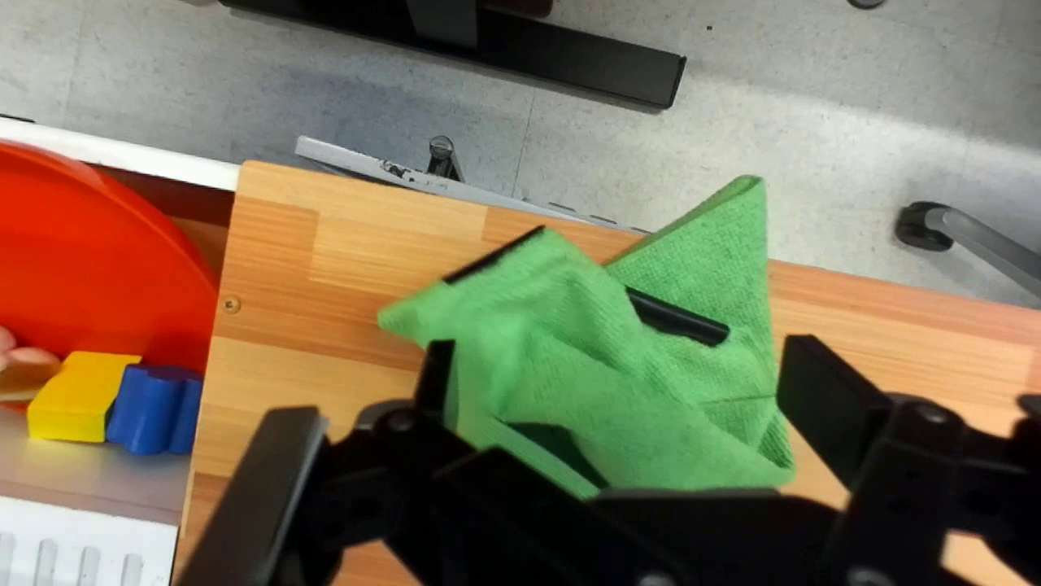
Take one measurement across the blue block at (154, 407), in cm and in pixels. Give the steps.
Real size ≈ 4.6 cm
Endpoints: (146, 454), (162, 366)
Size in pixels = √((162 − 146)² + (454 − 366)²) = 89 px
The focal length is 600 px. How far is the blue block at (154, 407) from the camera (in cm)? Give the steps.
Distance = focal length × real size / size in pixels = 600 × 4.6 / 89 = 31.0 cm
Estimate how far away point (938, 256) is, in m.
0.866
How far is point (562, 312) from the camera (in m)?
0.244
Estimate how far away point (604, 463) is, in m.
0.234
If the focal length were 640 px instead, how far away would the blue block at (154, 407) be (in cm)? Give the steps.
Distance = focal length × real size / size in pixels = 640 × 4.6 / 89 = 33.1 cm
